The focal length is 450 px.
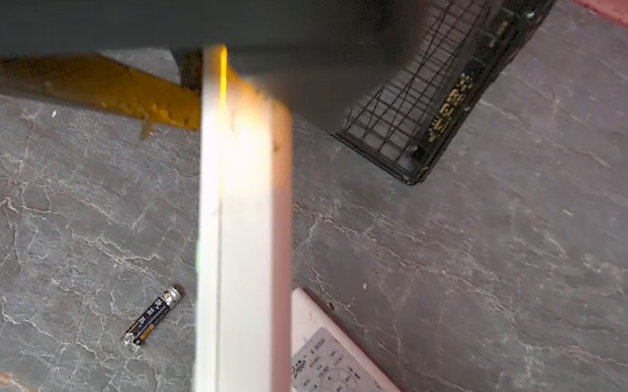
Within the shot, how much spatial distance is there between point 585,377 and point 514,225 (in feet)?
0.315

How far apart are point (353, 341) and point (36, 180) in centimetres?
23.0

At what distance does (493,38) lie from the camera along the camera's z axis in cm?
24.8

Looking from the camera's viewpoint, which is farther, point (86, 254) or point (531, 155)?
point (531, 155)

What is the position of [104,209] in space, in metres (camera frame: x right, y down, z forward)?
(-0.140, 0.008, 0.284)

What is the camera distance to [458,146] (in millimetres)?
367

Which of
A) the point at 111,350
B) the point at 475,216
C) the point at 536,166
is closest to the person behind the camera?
the point at 111,350

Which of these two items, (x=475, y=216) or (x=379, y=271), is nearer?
(x=379, y=271)

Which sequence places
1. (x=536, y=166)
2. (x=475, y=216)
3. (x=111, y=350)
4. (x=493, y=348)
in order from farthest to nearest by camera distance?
(x=536, y=166) > (x=475, y=216) > (x=493, y=348) > (x=111, y=350)

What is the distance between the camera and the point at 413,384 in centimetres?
27.3

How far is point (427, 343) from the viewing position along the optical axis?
0.941 ft

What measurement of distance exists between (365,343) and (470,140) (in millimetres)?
176

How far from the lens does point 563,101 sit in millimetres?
411

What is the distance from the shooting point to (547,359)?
0.299m

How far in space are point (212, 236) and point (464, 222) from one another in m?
0.294

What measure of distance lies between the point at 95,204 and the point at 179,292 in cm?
8.3

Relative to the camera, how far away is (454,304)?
30.3cm

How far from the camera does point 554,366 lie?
0.297 m

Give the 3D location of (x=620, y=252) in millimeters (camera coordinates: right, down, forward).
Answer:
(202, 37, 348)

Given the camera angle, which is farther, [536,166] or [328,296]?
[536,166]

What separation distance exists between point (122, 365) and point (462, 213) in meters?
0.243

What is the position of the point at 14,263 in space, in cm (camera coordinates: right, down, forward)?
(-18.7, 3.9, 25.5)

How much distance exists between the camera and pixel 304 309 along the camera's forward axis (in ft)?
0.862
